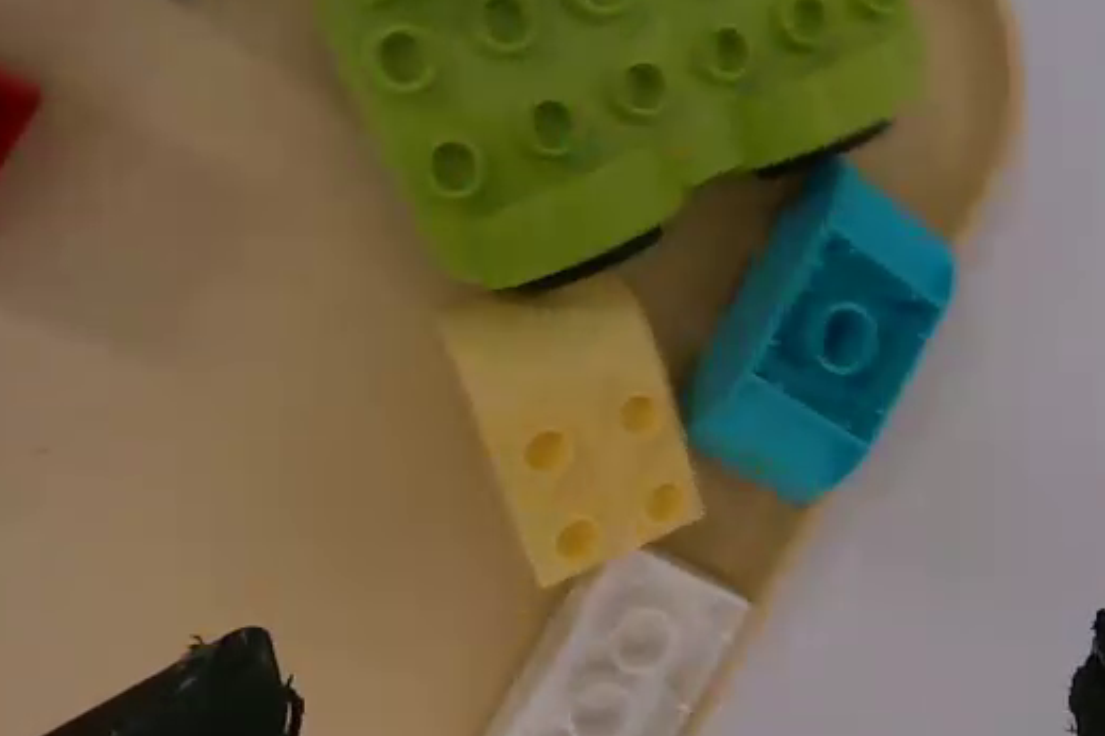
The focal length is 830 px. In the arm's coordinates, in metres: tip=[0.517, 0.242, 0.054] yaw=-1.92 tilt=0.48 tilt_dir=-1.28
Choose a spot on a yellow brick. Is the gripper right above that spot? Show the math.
Yellow brick: pixel (561, 366)
Going straight down, the gripper lands at: (564, 541)
Error right in the picture ≈ 0.001 m
Error up in the picture ≈ 0.029 m
Picture right, in the arm's axes = (cos(yaw), sin(yaw)) = (cos(-1.92), sin(-1.92)) = (-0.342, -0.940)
Picture up, in the arm's axes = (-sin(yaw), cos(yaw)) = (0.940, -0.342)
Move = error right × picture right + error up × picture up = 0.001 × (-0.342, -0.940) + 0.029 × (0.940, -0.342) = (0.027, -0.011) m
Goal = tip + move = (0.517, 0.242) + (0.027, -0.011) = (0.544, 0.231) m
Distance to move = √(0.027² + (-0.011)²) = 0.029 m
Lined up (within 0.02 m)? 0.029 ≥ 0.02, so no
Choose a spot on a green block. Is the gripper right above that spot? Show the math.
Green block: pixel (571, 41)
Going straight down, the gripper lands at: (564, 541)
Error right in the picture ≈ 0.004 m
Error up in the picture ≈ 0.080 m
Picture right, in the arm's axes = (cos(yaw), sin(yaw)) = (cos(-1.92), sin(-1.92)) = (-0.342, -0.940)
Picture up, in the arm's axes = (-sin(yaw), cos(yaw)) = (0.940, -0.342)
Move = error right × picture right + error up × picture up = 0.004 × (-0.342, -0.940) + 0.080 × (0.940, -0.342) = (0.074, -0.031) m
Goal = tip + move = (0.517, 0.242) + (0.074, -0.031) = (0.591, 0.211) m
Distance to move = √(0.074² + (-0.031)²) = 0.080 m
Lined up (within 0.02 m)? 0.080 ≥ 0.02, so no
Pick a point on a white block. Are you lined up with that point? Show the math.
White block: pixel (590, 722)
Going straight down, the gripper lands at: (564, 541)
Error right in the picture ≈ 0.006 m
Error up in the picture ≈ -0.040 m
Picture right, in the arm's axes = (cos(yaw), sin(yaw)) = (cos(-1.92), sin(-1.92)) = (-0.342, -0.940)
Picture up, in the arm's axes = (-sin(yaw), cos(yaw)) = (0.940, -0.342)
Move = error right × picture right + error up × picture up = 0.006 × (-0.342, -0.940) + (-0.040) × (0.940, -0.342) = (-0.040, 0.008) m
Goal = tip + move = (0.517, 0.242) + (-0.040, 0.008) = (0.477, 0.250) m
Distance to move = √((-0.040)² + 0.008²) = 0.041 m
Lined up (within 0.02 m)? 0.041 ≥ 0.02, so no
